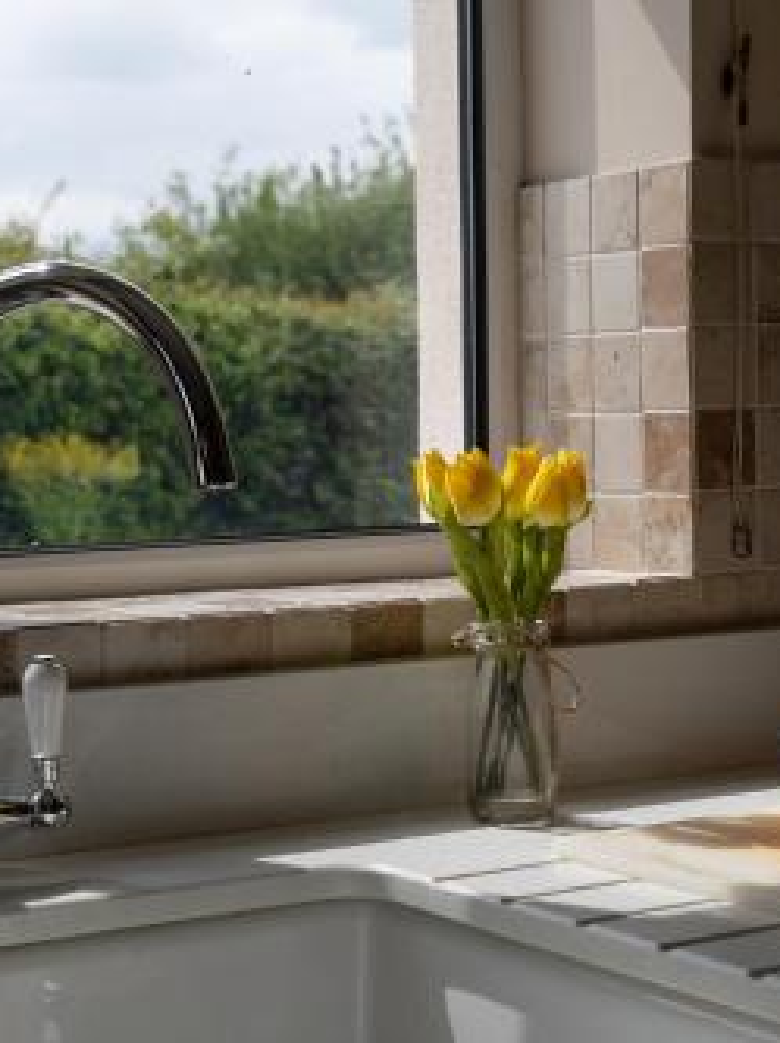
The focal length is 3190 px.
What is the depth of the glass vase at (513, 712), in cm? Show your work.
Edge pixels: (504, 628), (517, 824)
Real size ≈ 11.7 cm
Apparent size = sqrt((517 - 504)^2 + (824 - 628)^2) = 196 px
Depth = focal length * real size / apparent size = 3190 * 11.7 / 196 = 190.4 cm
